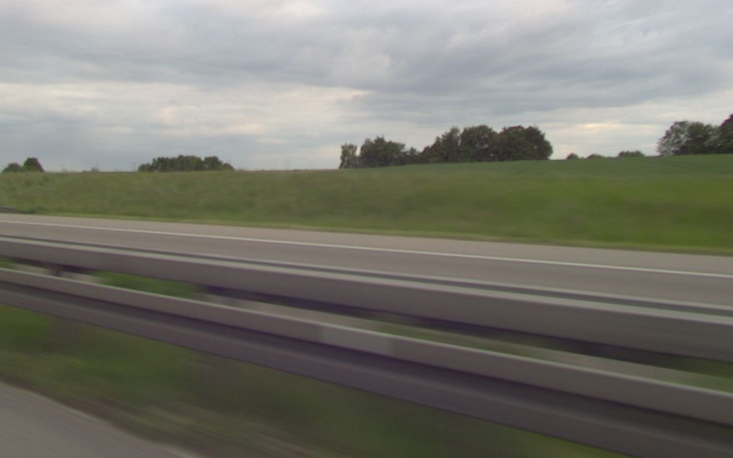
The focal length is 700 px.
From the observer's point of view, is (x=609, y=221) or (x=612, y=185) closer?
(x=609, y=221)

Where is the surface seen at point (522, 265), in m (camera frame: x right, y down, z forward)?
(3.22, 0.71, 15.16)

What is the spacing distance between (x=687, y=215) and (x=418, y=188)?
34.2 ft

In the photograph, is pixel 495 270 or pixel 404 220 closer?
pixel 495 270

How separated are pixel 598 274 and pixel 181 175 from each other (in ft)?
109

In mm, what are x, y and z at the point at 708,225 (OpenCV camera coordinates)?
(9355, -135, 20336)

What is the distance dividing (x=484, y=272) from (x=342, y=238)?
847 centimetres

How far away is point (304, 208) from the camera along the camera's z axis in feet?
99.2

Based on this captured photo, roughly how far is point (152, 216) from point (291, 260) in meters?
18.8

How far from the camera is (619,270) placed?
14.3 meters

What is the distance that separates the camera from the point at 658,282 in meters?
12.7

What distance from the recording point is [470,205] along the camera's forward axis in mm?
26140

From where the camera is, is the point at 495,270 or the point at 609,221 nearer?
the point at 495,270

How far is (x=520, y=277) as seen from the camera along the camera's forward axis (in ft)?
43.4

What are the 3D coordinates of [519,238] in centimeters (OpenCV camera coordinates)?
(453, 24, 2166)

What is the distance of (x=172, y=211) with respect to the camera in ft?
106

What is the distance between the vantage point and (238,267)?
14774mm

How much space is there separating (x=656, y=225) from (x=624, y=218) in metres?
1.27

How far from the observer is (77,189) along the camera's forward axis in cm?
4378

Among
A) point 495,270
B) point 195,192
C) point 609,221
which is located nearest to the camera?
point 495,270

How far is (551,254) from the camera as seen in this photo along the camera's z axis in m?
16.8

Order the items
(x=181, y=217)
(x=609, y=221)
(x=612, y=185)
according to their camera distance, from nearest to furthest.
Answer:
(x=609, y=221) → (x=612, y=185) → (x=181, y=217)

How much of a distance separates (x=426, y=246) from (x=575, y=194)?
368 inches
